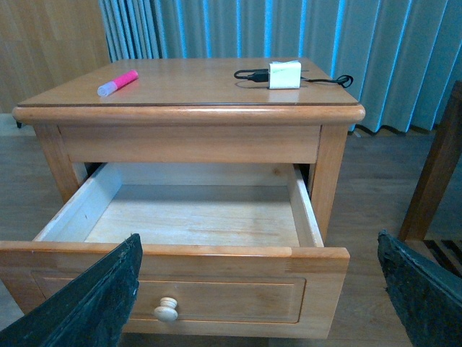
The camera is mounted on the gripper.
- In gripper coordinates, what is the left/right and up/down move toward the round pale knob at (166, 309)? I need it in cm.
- To center the round pale knob at (166, 309) on the tool axis, the gripper moves 7.7 cm left and 20.2 cm down.
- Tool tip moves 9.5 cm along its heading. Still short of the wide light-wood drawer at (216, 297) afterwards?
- yes
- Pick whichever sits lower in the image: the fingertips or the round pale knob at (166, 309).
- The round pale knob at (166, 309) is lower in the image.
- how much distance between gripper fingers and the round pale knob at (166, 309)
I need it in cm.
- Close to 24.5 cm.
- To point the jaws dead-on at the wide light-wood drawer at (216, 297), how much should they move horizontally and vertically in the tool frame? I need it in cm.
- Move the gripper 2.4 cm left and 20.0 cm down.
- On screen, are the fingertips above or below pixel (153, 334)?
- In the shot, the fingertips are above pixel (153, 334).
